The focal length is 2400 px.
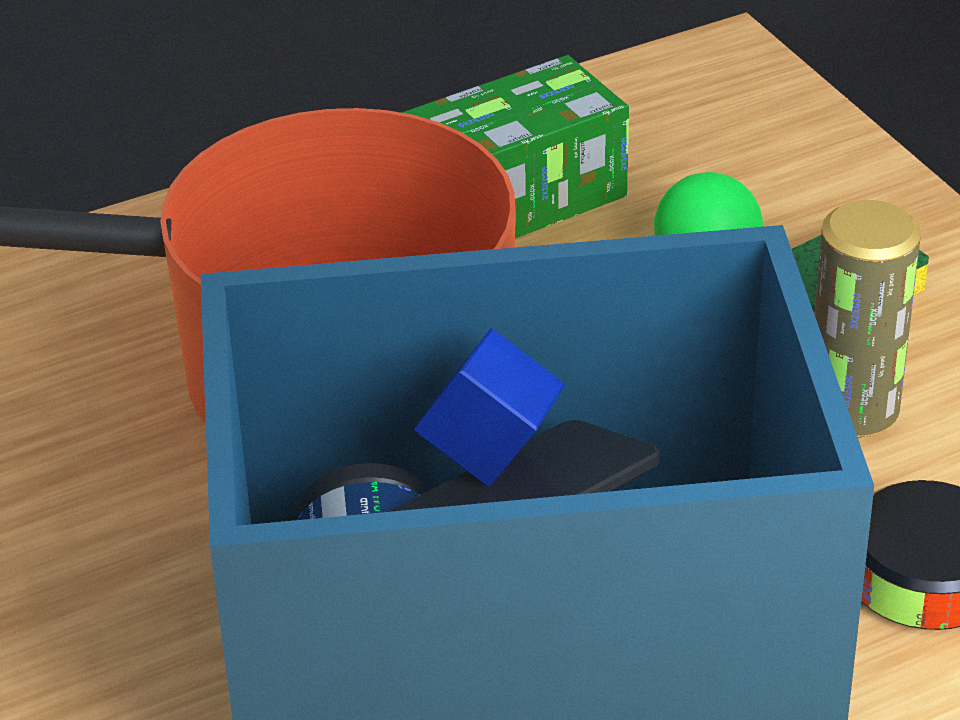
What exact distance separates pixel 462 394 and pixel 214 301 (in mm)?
133

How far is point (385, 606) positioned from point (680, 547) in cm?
13.8

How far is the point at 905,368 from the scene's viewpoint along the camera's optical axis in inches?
55.61

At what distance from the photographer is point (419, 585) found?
1.09 m

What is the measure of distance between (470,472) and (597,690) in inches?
5.17

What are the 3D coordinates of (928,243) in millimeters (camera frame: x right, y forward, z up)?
(281, 1506, 73)

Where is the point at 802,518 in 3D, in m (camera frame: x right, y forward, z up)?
(0.147, 1.094, -0.072)

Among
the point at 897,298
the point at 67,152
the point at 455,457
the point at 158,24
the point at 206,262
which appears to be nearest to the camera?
the point at 455,457

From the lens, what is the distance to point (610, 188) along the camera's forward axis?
153.8cm

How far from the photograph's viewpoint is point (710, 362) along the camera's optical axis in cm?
127.8

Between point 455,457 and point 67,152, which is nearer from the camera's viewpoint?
point 455,457

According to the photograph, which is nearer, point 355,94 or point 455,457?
point 455,457

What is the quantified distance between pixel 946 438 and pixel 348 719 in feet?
1.36

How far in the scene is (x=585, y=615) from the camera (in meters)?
1.12

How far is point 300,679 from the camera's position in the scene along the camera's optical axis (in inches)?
44.29

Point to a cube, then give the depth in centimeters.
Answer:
(490,408), 118.6 centimeters

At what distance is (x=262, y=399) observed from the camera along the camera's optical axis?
1.26m

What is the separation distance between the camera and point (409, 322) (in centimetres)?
123.8
